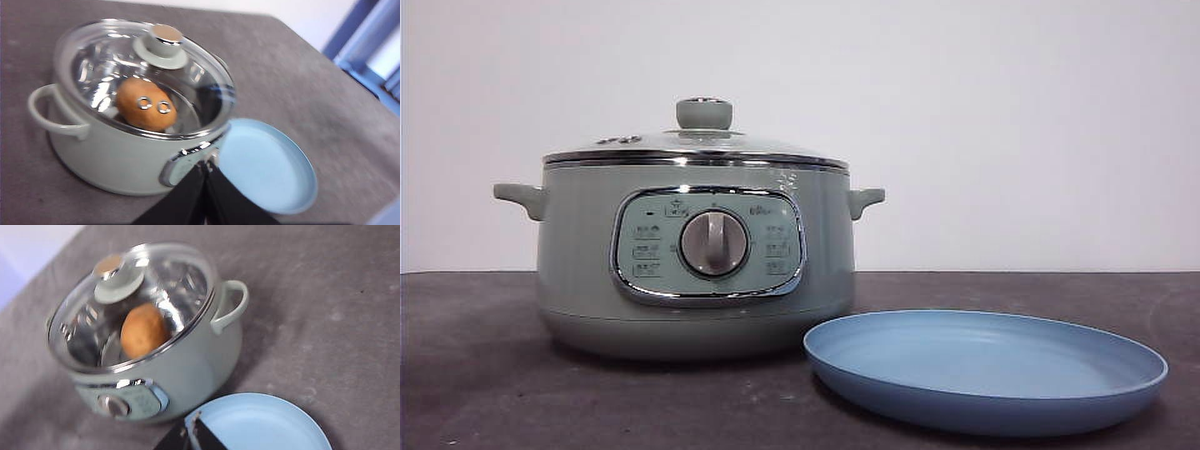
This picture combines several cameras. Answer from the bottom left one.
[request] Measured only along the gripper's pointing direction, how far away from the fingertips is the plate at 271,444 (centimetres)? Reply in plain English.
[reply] To be level with the plate at 271,444, the gripper must still advance 23.8 cm.
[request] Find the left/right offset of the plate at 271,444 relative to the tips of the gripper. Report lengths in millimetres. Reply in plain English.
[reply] Centering the tool tip on the plate at 271,444 calls for a sideways translation of 95 mm right.
